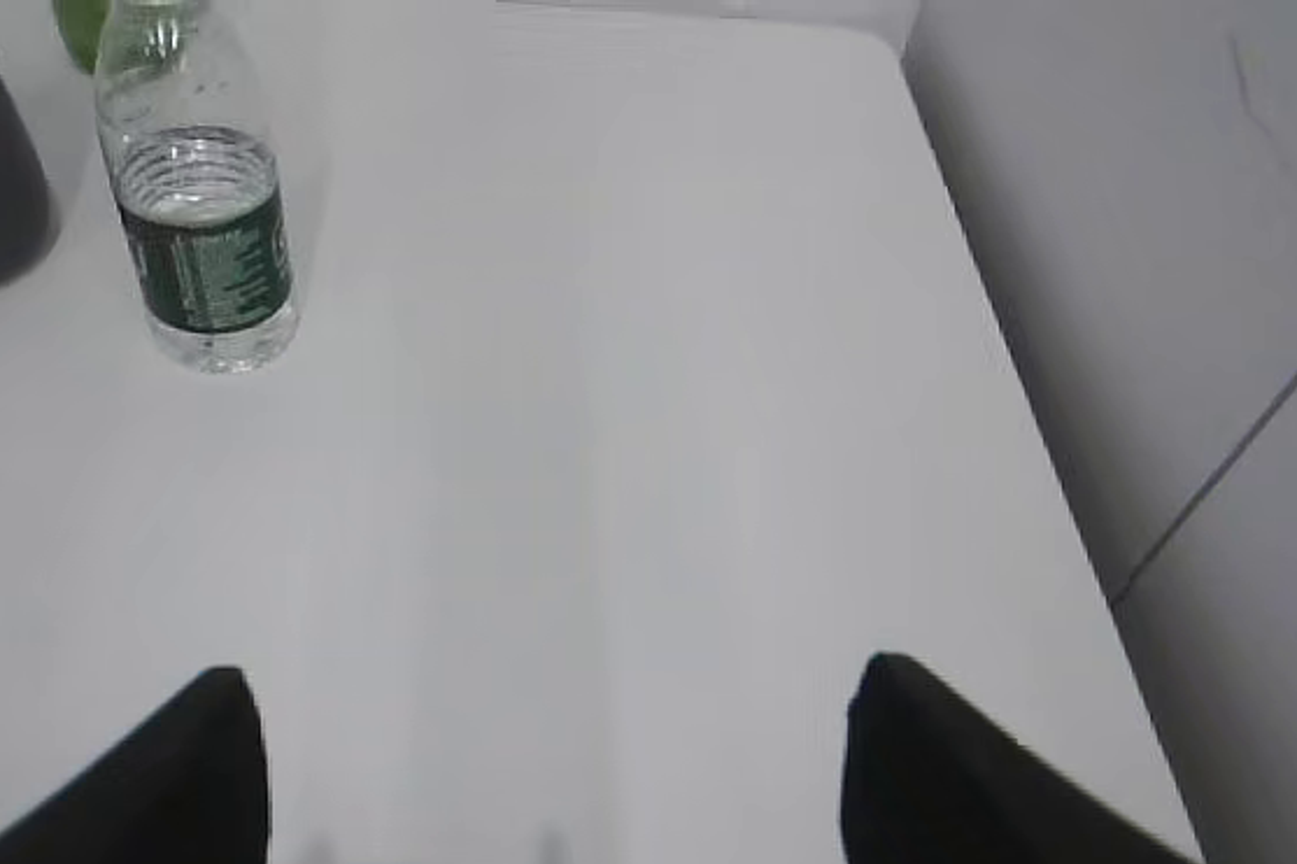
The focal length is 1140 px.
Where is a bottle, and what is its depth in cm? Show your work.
Pixel: (189, 161)
Edge pixels: (118, 199), (275, 165)
Apparent size = √((275 − 118)² + (199 − 165)²) = 161 px
Real size ≈ 5.4 cm
Depth = focal length × real size ÷ apparent size = 1140 × 5.4 ÷ 161 = 38.2 cm
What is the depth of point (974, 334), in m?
0.496
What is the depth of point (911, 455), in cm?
45.2
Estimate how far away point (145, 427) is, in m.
0.420
